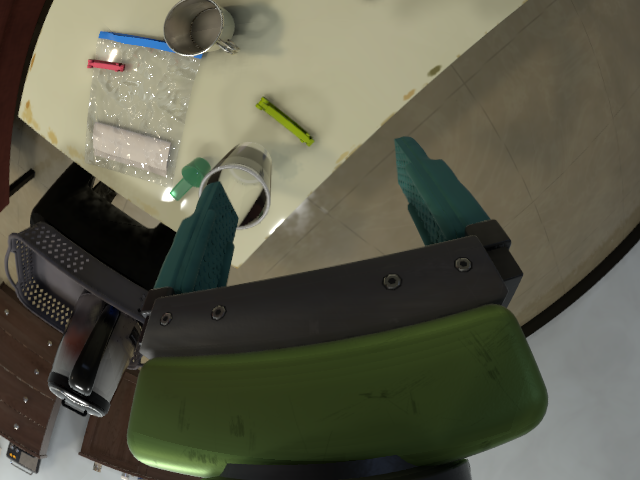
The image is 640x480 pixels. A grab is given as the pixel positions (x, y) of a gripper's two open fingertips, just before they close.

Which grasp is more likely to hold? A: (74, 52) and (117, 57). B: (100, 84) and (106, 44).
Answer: B

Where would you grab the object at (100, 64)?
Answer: [[106, 76], [110, 53]]

